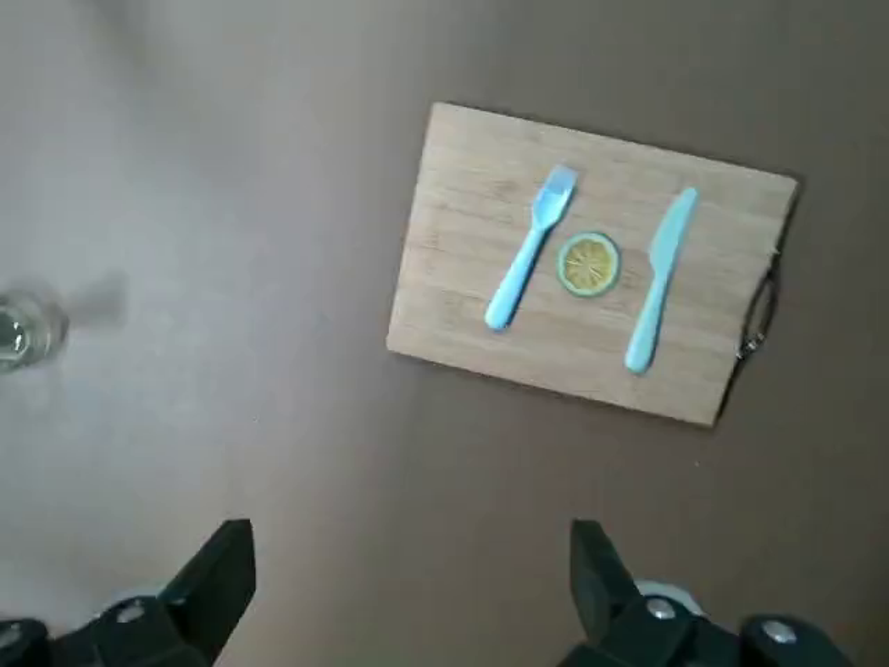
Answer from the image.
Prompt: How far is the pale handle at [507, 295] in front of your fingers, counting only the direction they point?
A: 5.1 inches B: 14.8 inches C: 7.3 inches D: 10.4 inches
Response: B

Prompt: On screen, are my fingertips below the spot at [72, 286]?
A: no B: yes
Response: B

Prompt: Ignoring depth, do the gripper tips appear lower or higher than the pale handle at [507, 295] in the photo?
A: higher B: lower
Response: B

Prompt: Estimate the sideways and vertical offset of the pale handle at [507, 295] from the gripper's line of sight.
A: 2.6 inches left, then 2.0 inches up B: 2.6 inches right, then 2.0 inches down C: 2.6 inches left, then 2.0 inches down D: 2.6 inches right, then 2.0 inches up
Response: D

